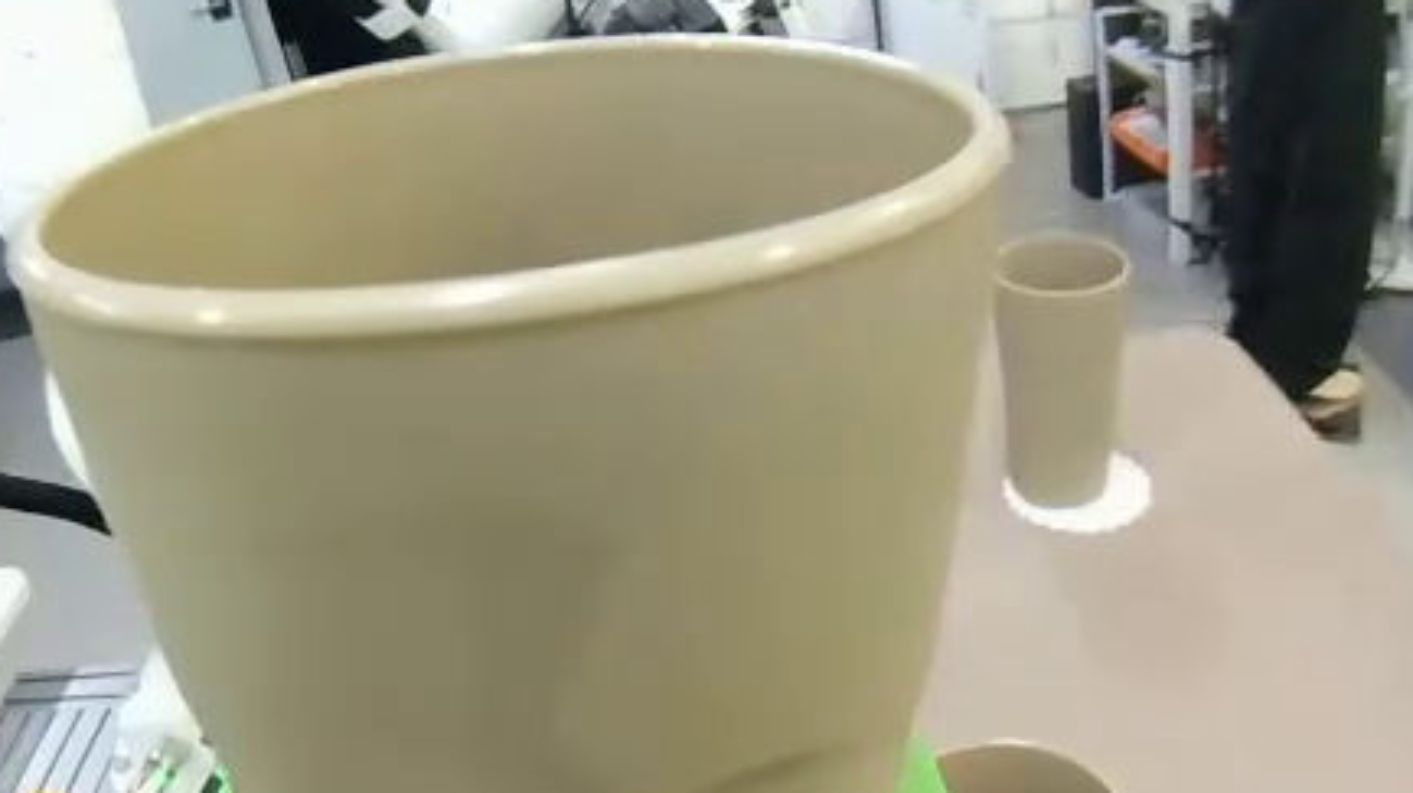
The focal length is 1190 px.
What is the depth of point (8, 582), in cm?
107.8
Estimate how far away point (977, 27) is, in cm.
365.8
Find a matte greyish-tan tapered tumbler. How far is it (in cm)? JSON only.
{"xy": [523, 389], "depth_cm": 6.3}
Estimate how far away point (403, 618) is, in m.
0.073
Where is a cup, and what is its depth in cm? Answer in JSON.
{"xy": [1071, 458], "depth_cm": 69.0}
